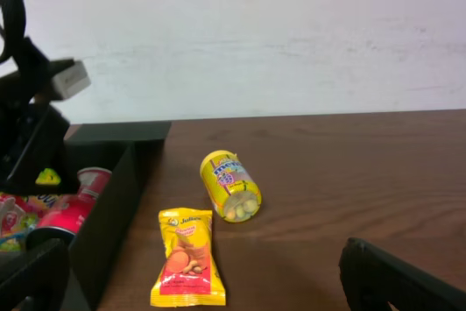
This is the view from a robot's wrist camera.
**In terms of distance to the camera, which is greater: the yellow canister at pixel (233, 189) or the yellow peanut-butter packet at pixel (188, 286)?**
The yellow canister.

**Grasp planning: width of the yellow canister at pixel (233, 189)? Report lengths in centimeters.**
Approximately 5.1 cm.

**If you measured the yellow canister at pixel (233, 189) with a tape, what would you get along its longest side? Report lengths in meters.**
Approximately 0.093 m.

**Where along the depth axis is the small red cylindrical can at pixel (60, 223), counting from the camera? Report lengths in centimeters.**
Approximately 25.8 cm.

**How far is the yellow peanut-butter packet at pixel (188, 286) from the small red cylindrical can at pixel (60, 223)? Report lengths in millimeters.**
Approximately 129 mm.

